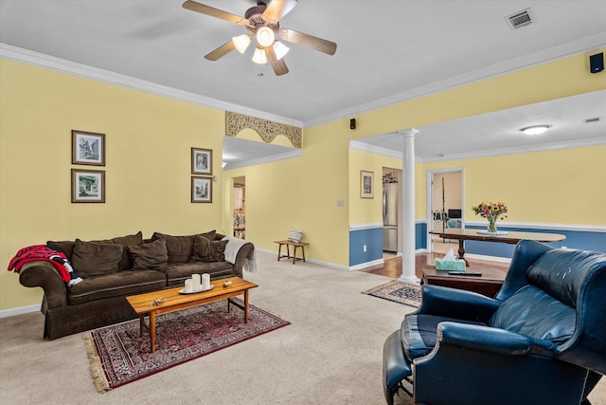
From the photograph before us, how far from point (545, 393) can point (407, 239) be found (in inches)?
136

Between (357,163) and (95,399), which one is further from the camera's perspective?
(357,163)

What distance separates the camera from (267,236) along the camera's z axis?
23.5 ft

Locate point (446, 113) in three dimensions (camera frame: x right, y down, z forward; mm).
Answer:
(1973, -1224, 3998)

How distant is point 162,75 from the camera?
3824mm

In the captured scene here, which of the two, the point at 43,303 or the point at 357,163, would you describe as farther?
the point at 357,163

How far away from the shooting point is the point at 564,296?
1467mm

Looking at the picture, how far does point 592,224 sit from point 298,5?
630 cm

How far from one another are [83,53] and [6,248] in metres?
2.31

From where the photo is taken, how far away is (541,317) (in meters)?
1.52

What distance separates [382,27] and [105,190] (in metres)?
3.77

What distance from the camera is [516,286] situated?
6.49 ft

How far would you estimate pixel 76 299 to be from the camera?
274cm

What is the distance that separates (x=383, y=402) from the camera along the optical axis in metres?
1.83

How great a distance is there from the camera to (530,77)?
130 inches

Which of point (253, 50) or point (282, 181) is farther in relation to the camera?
point (282, 181)

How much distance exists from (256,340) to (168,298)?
0.88 m

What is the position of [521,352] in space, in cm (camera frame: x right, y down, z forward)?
(98, 67, 130)

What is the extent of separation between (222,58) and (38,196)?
265cm

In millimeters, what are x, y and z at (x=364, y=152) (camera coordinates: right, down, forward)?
(1201, -987, 5715)

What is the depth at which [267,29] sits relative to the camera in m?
2.34

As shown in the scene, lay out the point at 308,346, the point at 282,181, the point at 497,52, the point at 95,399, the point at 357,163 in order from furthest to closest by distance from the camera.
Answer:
1. the point at 282,181
2. the point at 357,163
3. the point at 497,52
4. the point at 308,346
5. the point at 95,399

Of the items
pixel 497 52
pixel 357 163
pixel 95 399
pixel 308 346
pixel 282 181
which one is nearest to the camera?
pixel 95 399
